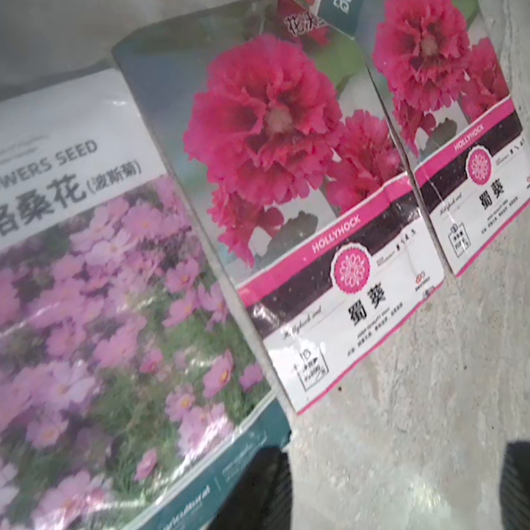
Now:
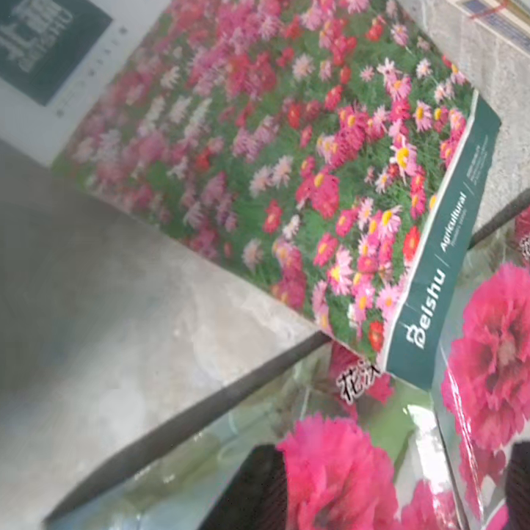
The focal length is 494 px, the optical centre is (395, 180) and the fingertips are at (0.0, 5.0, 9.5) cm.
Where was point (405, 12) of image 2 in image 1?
out of view
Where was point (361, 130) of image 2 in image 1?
out of view
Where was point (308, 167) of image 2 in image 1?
out of view
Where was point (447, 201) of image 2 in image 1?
out of view
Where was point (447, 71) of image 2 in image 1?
out of view
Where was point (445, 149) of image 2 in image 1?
out of view
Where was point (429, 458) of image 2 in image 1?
[367, 97]
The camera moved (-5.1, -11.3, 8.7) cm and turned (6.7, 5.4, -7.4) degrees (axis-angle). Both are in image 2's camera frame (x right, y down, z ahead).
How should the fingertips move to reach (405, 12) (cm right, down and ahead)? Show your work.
Same point in image 1: out of view, so can't triangulate
Estimated depth ≈ 18.2 cm
Right of the camera ≈ 0.4 cm
Down from the camera ≈ -5.8 cm
Offset = (right, down, depth) - fingertips = (0.4, -5.8, 18.2) - (0.0, 5.0, 9.5) = (0.4, -10.8, 8.7) cm
If I closed now, would that point be between the fingertips? no
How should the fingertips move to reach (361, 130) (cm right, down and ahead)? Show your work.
Same point in image 1: out of view, so can't triangulate
Estimated depth ≈ 16.5 cm
Right of the camera = (x - centre x) * depth / focal length = (361 - 395) * 16.5 / 494 = -1.1 cm
Down from the camera = (y - centre y) * depth / focal length = (130 - 180) * 16.5 / 494 = -1.7 cm
Offset = (right, down, depth) - fingertips = (-1.1, -1.7, 16.5) - (0.0, 5.0, 9.5) = (-1.1, -6.7, 7.0) cm
If I closed now, would that point be between the fingertips? no
